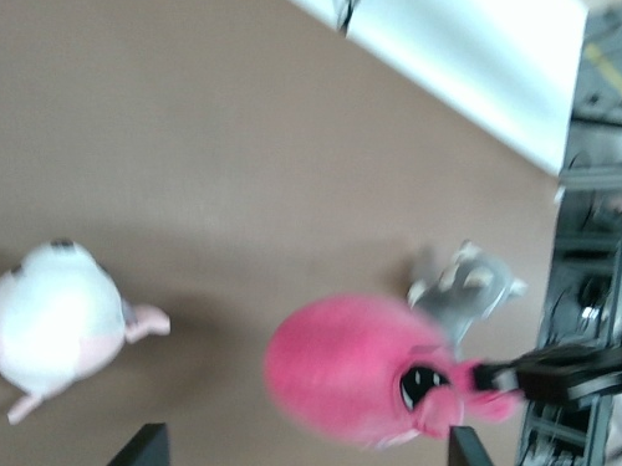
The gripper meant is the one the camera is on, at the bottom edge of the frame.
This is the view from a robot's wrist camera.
the pink toy at (363, 369) lateral offset from jaws ... 3.1 cm to the right.
remaining stroke from the gripper tips to the pink toy at (363, 369) ... 23.0 cm.
